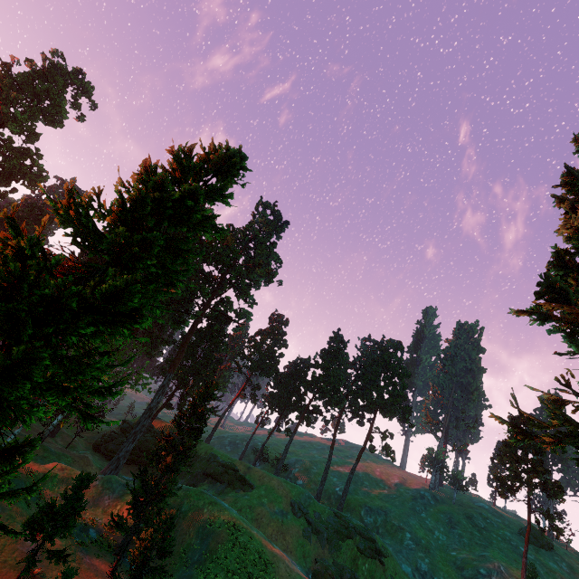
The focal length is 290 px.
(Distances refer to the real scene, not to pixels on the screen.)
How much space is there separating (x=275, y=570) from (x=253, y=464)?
92.5 feet

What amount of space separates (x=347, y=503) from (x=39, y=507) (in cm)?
5086

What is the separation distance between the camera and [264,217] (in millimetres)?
58094

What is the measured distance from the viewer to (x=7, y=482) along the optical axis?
2362cm

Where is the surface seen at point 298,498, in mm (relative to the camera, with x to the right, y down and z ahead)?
(1333, 32347, 44906)

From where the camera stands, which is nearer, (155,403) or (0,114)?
(155,403)

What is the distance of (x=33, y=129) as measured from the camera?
168 ft

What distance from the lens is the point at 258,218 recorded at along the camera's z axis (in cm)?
5903

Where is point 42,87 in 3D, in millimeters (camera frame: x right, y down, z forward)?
(-43855, -35970, 51500)

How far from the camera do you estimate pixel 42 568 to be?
62.7 ft

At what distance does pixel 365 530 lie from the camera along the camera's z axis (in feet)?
141

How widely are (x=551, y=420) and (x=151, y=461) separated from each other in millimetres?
37238

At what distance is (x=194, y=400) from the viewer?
32281mm

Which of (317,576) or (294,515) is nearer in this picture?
(317,576)

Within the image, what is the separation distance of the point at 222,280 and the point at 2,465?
141 ft

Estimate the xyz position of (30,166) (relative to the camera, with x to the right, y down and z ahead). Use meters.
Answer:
(-47.68, -22.55, 53.25)

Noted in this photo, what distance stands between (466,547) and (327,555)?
29.1 meters

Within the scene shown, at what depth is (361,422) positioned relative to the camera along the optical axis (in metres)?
61.9

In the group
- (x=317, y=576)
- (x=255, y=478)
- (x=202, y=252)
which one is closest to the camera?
(x=202, y=252)

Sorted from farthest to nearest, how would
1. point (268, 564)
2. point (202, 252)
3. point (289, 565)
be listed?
point (289, 565)
point (268, 564)
point (202, 252)

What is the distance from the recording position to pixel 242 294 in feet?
181

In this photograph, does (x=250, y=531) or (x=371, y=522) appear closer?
(x=250, y=531)

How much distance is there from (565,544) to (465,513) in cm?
3071
